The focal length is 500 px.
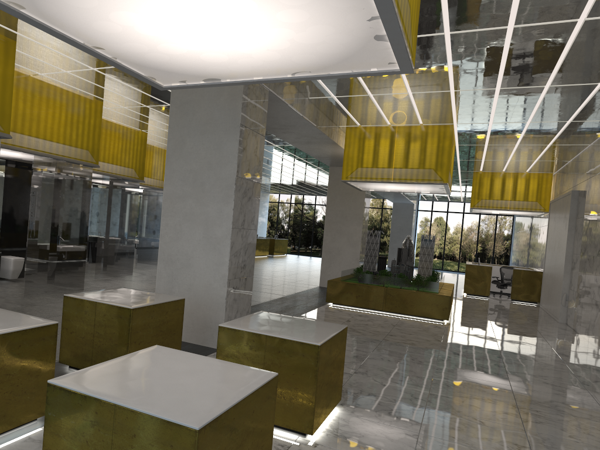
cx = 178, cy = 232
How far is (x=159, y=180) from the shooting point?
24522 mm

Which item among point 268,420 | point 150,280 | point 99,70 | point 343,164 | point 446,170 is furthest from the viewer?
point 150,280

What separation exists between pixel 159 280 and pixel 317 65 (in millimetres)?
6164

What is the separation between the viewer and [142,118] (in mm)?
17550

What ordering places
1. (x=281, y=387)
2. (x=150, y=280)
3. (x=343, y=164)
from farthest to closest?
(x=150, y=280), (x=343, y=164), (x=281, y=387)

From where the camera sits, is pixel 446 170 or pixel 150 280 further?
pixel 150 280

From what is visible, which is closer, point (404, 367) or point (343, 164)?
point (404, 367)

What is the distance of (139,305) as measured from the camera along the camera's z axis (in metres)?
7.22

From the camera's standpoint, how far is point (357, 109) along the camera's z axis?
13.9 metres

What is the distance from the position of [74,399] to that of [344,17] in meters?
3.61

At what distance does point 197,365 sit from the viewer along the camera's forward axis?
443 cm

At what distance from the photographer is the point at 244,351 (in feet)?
20.2

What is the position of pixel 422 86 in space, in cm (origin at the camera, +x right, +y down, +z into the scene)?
(553, -330, 1129)

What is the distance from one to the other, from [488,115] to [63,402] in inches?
552

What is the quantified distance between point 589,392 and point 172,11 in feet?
32.2

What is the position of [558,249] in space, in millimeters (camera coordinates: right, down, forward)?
(14183, 646, 18687)

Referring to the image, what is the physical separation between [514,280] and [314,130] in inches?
584

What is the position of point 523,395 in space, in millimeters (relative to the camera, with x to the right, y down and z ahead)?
(5732, 2706, 8322)

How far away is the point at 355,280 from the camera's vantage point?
16653 mm

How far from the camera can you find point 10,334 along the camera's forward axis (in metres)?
5.13

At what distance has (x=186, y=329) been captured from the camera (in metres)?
10.1

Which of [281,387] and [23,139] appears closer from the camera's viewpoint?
[281,387]

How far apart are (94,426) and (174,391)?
2.04 ft
